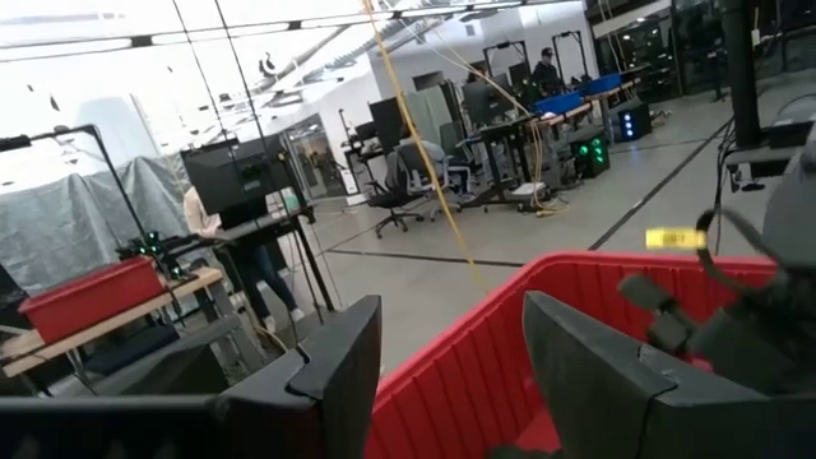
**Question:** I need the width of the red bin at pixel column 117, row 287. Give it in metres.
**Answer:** 0.23

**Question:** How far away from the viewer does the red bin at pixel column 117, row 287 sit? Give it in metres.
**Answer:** 2.07

